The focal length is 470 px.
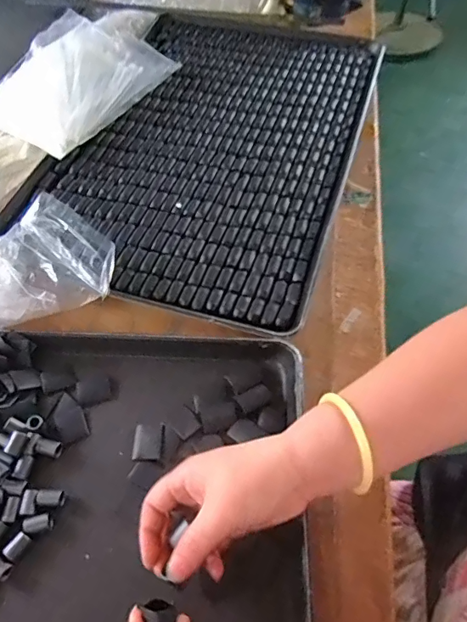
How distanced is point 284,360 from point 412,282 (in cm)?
112.4

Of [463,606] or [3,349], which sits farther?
[3,349]

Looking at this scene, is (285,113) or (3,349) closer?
(3,349)

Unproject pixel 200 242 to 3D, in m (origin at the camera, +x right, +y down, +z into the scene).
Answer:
(-0.039, -0.080, 0.551)

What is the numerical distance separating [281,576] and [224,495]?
106 mm

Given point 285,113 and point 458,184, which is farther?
point 458,184

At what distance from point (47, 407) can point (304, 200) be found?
0.377 meters

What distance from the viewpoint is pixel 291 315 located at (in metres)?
0.493

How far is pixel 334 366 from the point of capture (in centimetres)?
48.1

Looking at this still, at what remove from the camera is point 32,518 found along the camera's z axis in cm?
38.3

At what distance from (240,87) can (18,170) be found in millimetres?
355

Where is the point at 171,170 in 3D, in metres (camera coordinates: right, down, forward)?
(-0.082, -0.186, 0.620)

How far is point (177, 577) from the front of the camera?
32.1cm

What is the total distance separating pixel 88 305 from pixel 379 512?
34.4cm

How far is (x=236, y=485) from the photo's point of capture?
31.7 cm

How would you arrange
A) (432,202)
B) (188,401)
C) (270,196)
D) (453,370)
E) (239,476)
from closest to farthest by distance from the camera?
(239,476), (453,370), (188,401), (270,196), (432,202)

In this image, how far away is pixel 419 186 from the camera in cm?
170.7

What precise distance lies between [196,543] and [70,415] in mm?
190

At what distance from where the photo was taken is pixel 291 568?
373mm

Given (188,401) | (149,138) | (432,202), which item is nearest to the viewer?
(188,401)

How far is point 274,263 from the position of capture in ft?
1.751

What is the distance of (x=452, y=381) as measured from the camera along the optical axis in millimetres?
352

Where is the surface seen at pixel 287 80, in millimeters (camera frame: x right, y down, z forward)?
(83, -359, 737)
